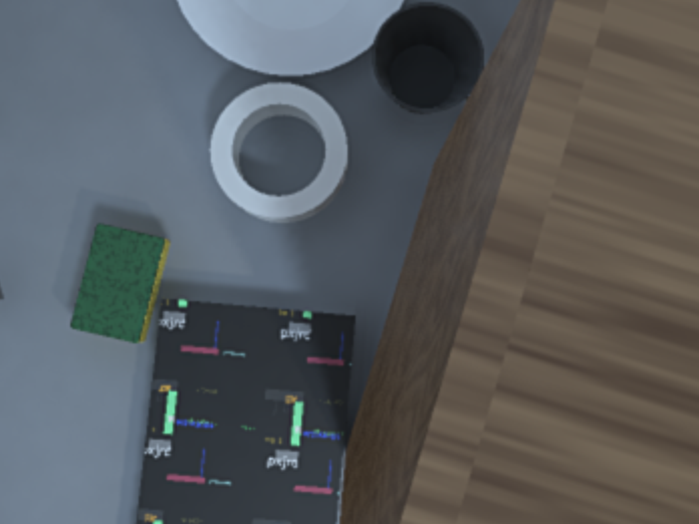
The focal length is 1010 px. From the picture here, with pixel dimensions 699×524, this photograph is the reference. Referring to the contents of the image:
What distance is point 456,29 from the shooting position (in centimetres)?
81.1

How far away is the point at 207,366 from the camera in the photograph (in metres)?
0.828

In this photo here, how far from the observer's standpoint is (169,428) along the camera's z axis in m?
0.826

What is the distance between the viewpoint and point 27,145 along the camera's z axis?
86.5 centimetres

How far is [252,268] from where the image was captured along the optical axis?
0.859 m

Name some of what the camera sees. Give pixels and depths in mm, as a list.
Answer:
- cup (426, 57): 862 mm
- sponge (119, 284): 830 mm
- book (244, 454): 825 mm

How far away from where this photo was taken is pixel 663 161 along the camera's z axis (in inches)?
10.26
